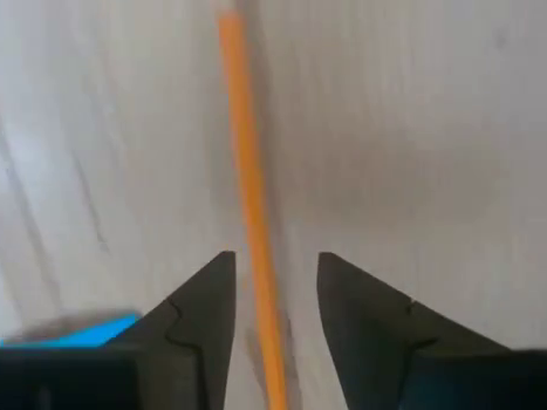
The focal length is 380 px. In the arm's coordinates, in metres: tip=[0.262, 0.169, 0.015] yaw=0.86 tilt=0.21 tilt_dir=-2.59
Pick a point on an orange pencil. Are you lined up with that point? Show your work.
Orange pencil: pixel (250, 186)
Going straight down, the gripper lands at: (292, 243)
Error right in the image ~ -0.015 m
Error up in the image ~ 0.020 m
Image right, in the arm's axes = (cos(yaw), sin(yaw)) = (cos(0.86), sin(0.86)) = (0.652, 0.758)
Image up, in the arm's axes = (-sin(yaw), cos(yaw)) = (-0.758, 0.652)
Move = error right * image right + error up * image up = -0.015 * (0.652, 0.758) + 0.020 * (-0.758, 0.652) = (-0.025, 0.002) m
New position = tip + move = (0.262, 0.169) + (-0.025, 0.002) = (0.237, 0.171) m
Length of the move = sqrt((-0.025)**2 + 0.002**2) = 0.025 m
Lined up (within 0.02 m)? 0.025 >= 0.02, so no
